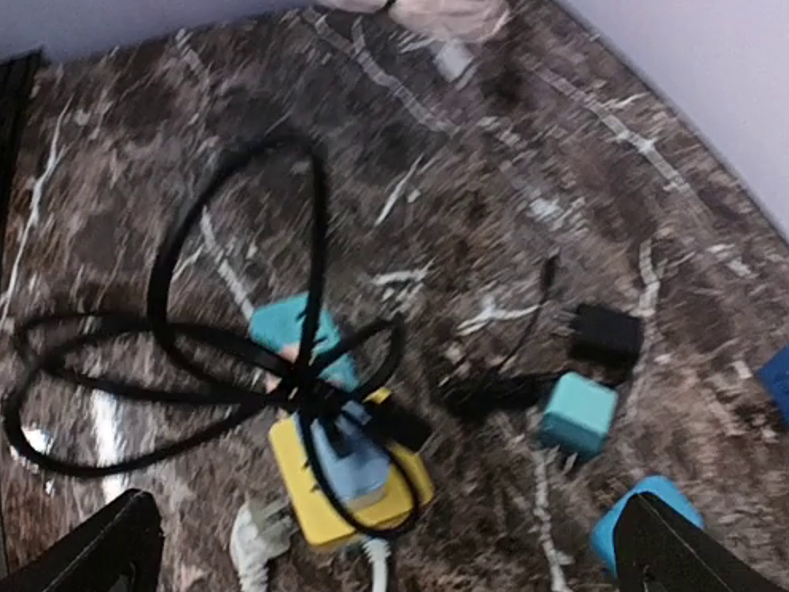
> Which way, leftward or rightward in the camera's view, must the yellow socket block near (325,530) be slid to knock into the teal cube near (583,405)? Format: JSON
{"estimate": "rightward"}
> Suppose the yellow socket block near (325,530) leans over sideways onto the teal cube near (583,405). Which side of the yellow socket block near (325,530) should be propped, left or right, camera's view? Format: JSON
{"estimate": "right"}
